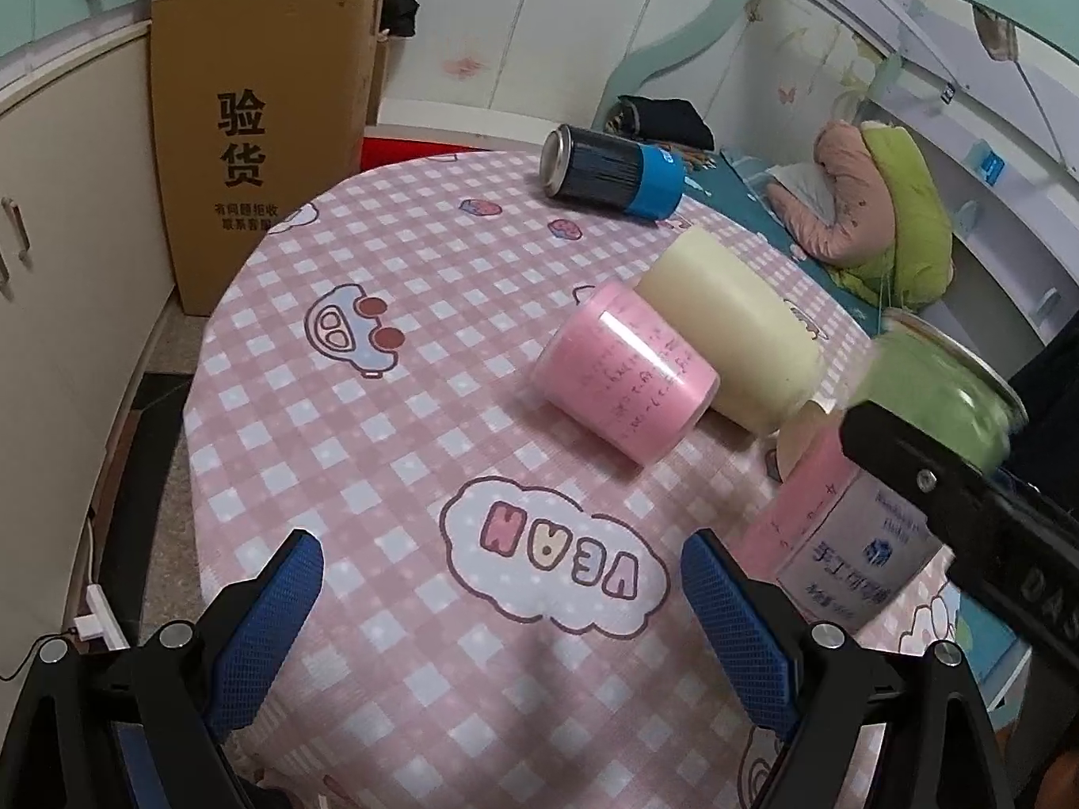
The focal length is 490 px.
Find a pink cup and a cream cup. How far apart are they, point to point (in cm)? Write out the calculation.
Pink cup: at (623, 382), depth ~ 19.0 cm
Cream cup: at (730, 330), depth ~ 21.7 cm
Difference across the image ~ 6.8 cm
Depth difference = 21.7 - 19.0 = 2.7 cm
Total distance = sqrt(difference across the image**2 + depth difference**2) = sqrt(6.8**2 + 2.7**2) = 7.3 cm
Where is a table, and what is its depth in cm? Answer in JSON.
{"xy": [374, 461], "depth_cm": 19.2}
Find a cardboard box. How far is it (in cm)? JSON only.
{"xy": [255, 136], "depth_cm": 77.4}
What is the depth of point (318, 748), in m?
0.118
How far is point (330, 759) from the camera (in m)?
0.117
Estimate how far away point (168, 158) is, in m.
0.753
